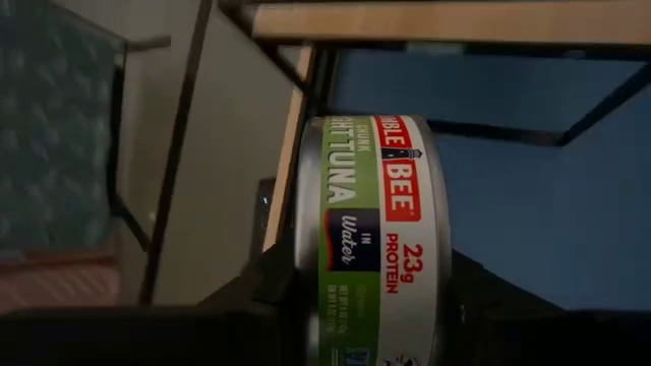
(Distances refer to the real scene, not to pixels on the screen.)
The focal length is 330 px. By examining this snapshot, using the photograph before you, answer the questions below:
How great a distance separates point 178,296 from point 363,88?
1.364m

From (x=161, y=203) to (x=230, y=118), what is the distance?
50.6 centimetres

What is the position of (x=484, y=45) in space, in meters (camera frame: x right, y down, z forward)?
(0.071, -0.064, 0.147)

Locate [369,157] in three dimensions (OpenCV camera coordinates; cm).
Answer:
(1.0, -0.7, 8.1)

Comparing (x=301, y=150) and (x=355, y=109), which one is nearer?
(x=301, y=150)

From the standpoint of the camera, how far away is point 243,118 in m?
1.361

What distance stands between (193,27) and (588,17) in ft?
5.595

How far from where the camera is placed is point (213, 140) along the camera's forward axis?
1401 mm

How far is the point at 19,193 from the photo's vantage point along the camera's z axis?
3.852 ft

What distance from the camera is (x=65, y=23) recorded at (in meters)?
1.324

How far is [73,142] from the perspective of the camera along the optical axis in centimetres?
135.7

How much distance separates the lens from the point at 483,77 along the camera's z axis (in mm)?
286

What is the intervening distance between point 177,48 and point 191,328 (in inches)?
70.25

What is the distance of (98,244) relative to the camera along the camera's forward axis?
4.683ft

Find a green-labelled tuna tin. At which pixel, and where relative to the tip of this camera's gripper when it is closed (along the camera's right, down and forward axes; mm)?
[368, 244], offset (-1, -6, -38)

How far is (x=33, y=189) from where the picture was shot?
1.211m

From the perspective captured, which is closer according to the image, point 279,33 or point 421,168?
point 421,168

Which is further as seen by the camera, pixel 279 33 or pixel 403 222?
pixel 279 33
